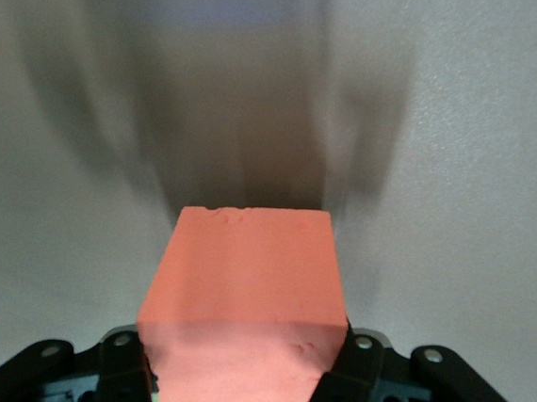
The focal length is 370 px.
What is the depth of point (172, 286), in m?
0.111
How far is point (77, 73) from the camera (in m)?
0.149
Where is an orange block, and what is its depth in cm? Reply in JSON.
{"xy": [242, 316], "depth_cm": 10.1}
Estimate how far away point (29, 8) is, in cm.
13.9
